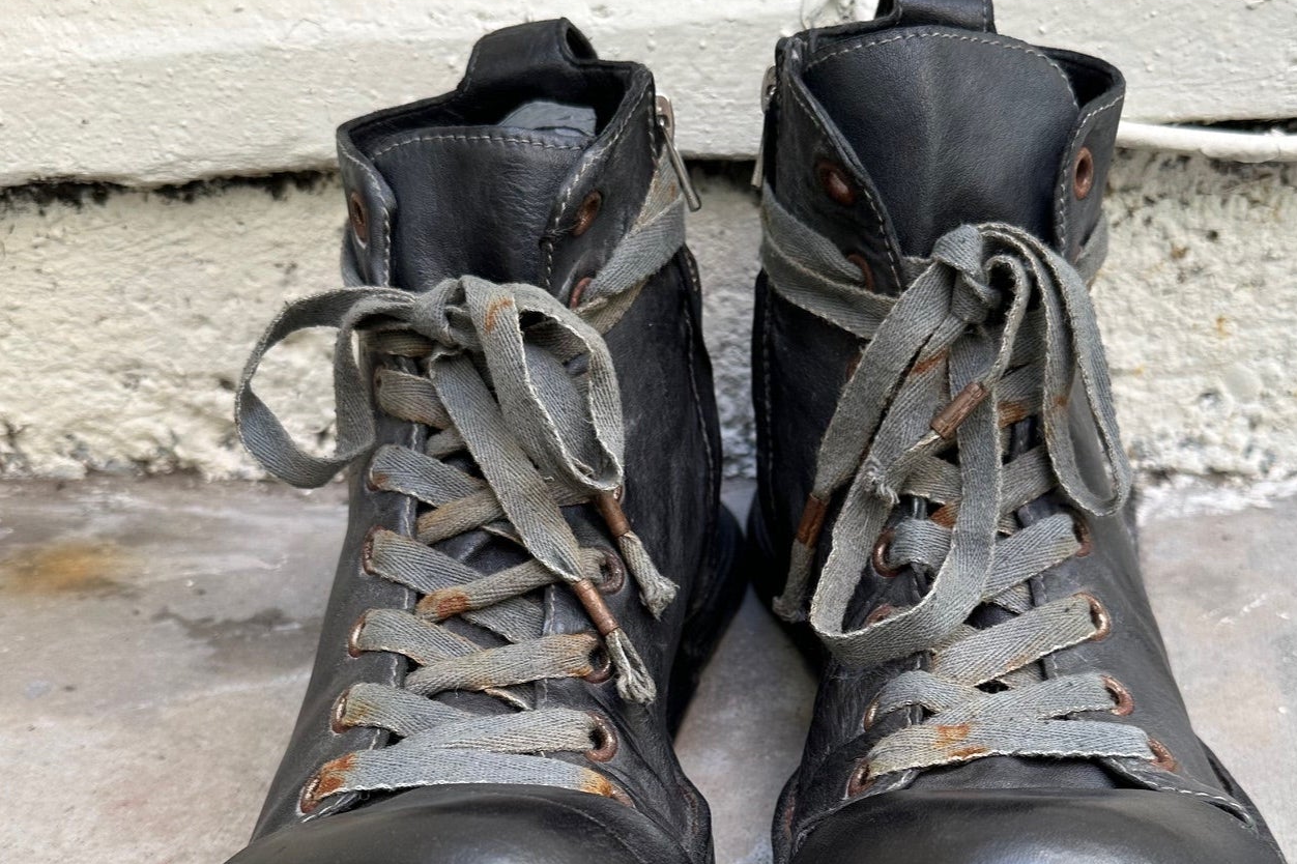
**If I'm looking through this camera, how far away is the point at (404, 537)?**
~0.634m.

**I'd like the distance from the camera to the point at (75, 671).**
~0.765m.

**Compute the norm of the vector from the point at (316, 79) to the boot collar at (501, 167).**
~0.235m.

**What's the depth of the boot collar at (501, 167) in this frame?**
~0.620m.

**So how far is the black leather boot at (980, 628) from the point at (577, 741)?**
~0.112m.

